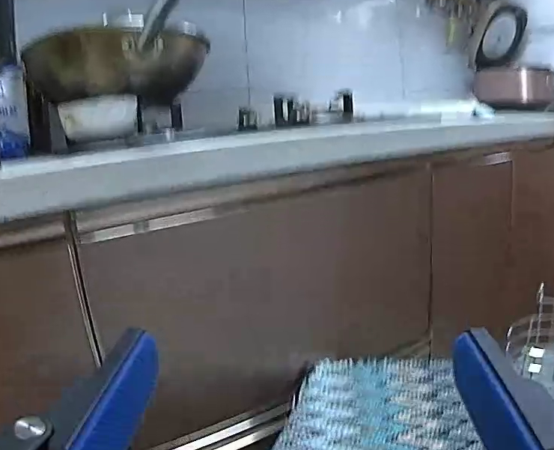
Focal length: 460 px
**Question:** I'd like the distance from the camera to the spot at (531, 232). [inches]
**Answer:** About 39.6 inches.

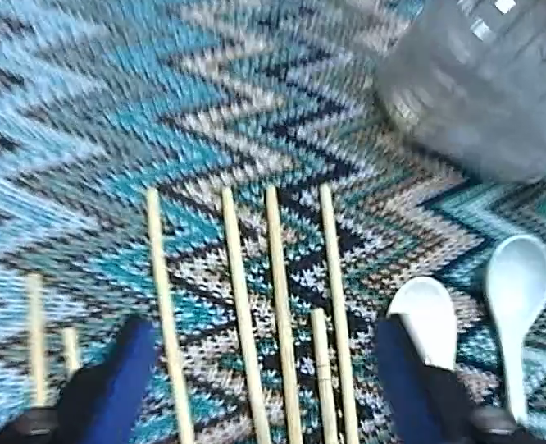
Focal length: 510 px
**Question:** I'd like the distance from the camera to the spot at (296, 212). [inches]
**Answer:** About 9.9 inches.

